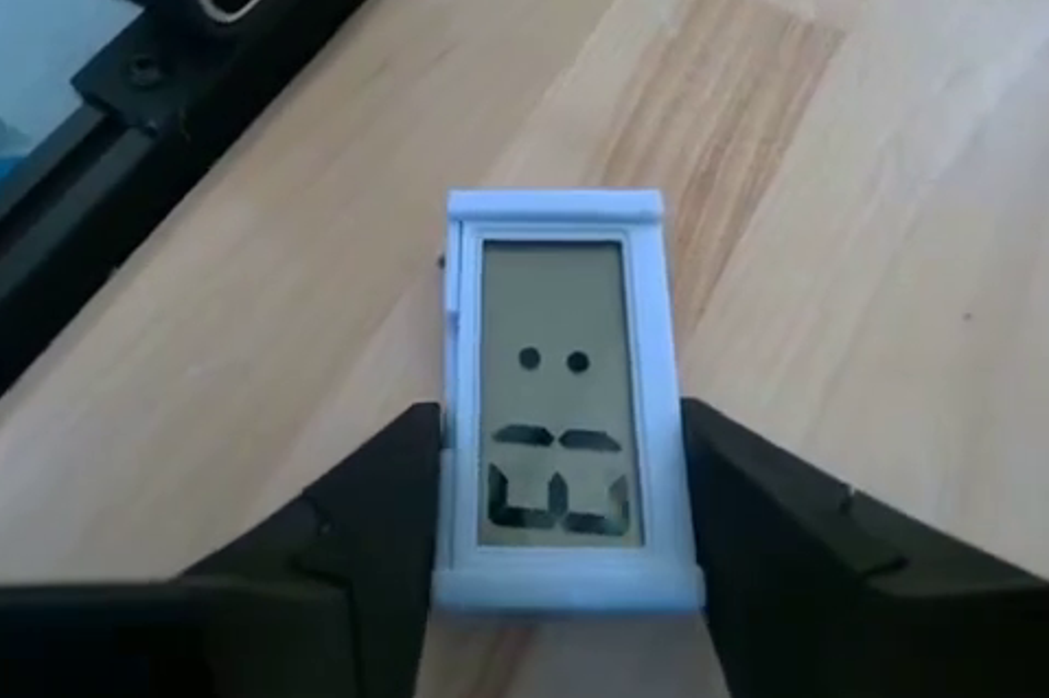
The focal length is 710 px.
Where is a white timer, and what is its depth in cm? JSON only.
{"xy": [566, 534], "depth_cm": 9.4}
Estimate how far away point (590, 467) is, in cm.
9.7
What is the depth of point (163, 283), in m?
0.118
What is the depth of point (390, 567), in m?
0.073
